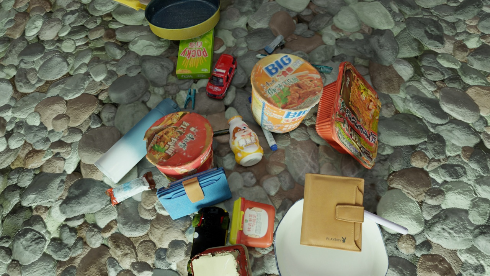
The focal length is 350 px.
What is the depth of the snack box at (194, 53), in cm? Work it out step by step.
Edge pixels: (207, 32), (207, 78)
Physical size: about 11.9 cm
Apparent size = 78 - 32 = 46 px
Depth = focal length * physical size / apparent size = 350 * 11.9 / 46 = 90.5 cm
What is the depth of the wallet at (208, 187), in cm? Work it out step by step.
Edge pixels: (162, 205), (227, 181)
Physical size: about 13.6 cm
Apparent size = sqrt((227 - 162)^2 + (205 - 181)^2) = 69 px
Depth = focal length * physical size / apparent size = 350 * 13.6 / 69 = 69.0 cm
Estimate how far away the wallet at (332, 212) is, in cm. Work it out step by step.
Edge pixels: (332, 175), (332, 248)
Physical size: about 13.1 cm
Apparent size = 248 - 175 = 73 px
Depth = focal length * physical size / apparent size = 350 * 13.1 / 73 = 62.8 cm
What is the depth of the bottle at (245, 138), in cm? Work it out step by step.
Edge pixels: (233, 116), (253, 165)
Physical size: about 11.3 cm
Apparent size = sqrt((253 - 233)^2 + (165 - 116)^2) = 53 px
Depth = focal length * physical size / apparent size = 350 * 11.3 / 53 = 74.6 cm
